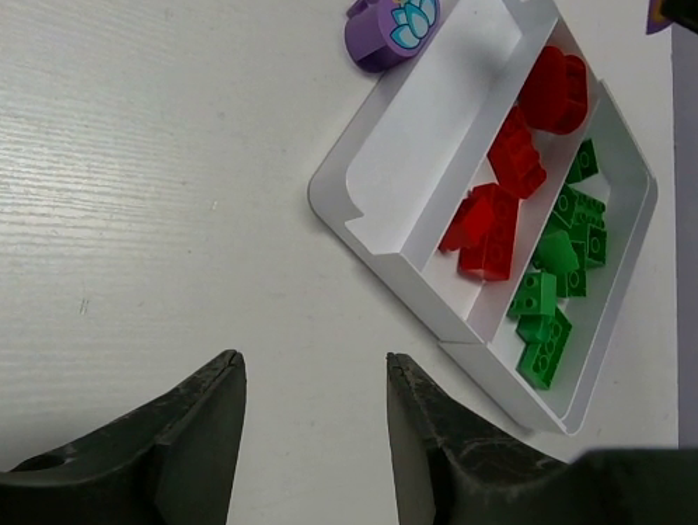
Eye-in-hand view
Tell me which of the small purple lego near <395, 16> and the red lego near <515, 157> sits nearer to the lens.
the small purple lego
